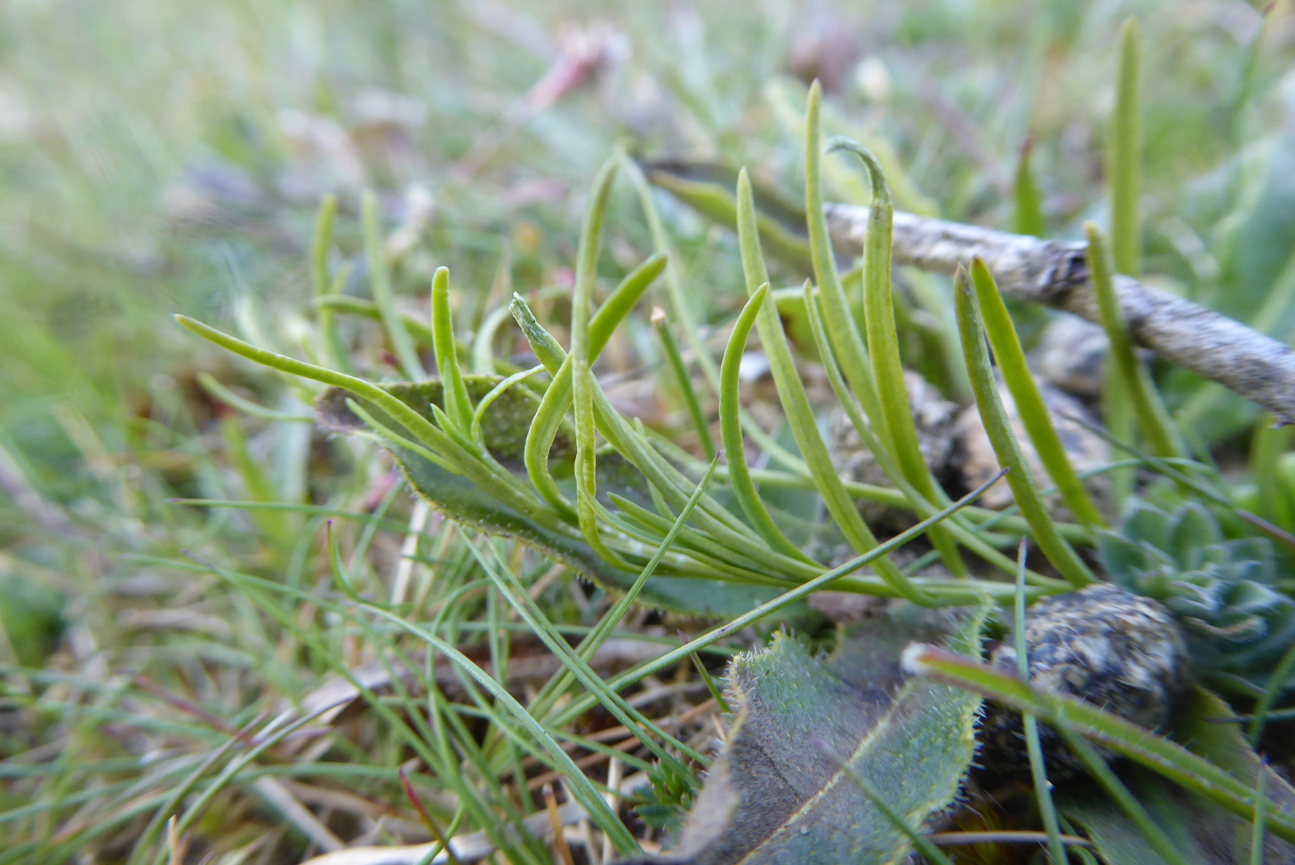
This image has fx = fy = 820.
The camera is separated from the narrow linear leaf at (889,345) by 2 inches.
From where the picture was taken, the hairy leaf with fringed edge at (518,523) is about 2 inches away.
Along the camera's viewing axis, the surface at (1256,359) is 2 inches out.
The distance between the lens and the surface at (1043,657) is 2 inches.
